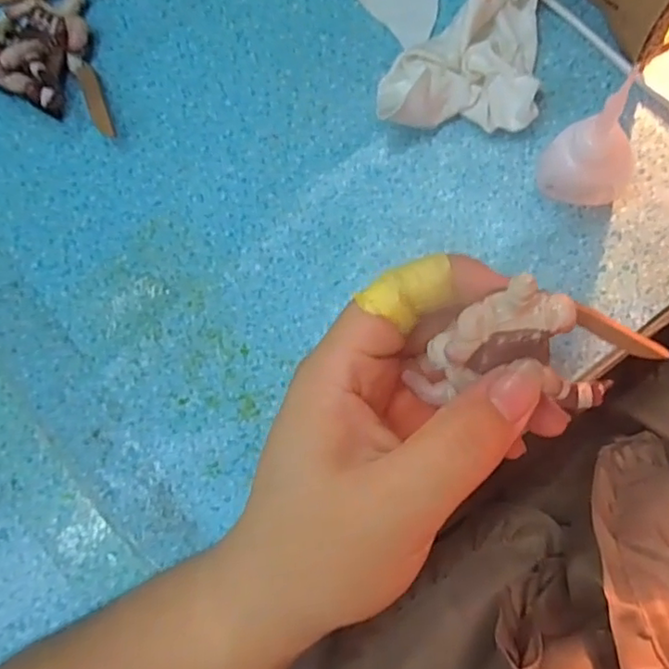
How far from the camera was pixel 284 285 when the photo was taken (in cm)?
27.5

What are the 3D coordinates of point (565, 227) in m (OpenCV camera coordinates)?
(0.099, -0.046, 0.242)

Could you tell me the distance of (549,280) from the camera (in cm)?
24.5

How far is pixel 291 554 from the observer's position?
177 millimetres

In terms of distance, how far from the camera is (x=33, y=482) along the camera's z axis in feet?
1.007

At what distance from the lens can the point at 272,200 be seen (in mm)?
276

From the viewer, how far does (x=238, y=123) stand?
0.280 m

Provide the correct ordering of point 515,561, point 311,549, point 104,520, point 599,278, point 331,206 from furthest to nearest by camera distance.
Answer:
1. point 515,561
2. point 104,520
3. point 331,206
4. point 599,278
5. point 311,549

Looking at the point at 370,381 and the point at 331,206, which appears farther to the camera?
the point at 331,206

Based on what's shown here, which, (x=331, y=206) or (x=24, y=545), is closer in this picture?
(x=331, y=206)

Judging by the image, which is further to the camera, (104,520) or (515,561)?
(515,561)

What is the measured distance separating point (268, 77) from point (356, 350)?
16.3cm

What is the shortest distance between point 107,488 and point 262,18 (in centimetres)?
22.6

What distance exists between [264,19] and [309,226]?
4.00 inches

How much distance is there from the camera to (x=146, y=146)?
292 mm

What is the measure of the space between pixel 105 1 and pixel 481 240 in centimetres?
21.8

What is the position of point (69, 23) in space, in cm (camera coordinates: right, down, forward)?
(-12.0, -14.5, 28.5)

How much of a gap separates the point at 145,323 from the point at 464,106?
6.83 inches

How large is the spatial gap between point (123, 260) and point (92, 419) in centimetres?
7.3

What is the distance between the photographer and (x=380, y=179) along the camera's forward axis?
0.263 metres

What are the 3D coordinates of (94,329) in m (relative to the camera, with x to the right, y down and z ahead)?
(-0.108, -0.005, 0.300)

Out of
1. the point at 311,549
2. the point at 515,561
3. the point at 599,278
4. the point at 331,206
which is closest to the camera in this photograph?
the point at 311,549

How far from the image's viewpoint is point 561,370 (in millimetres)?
243
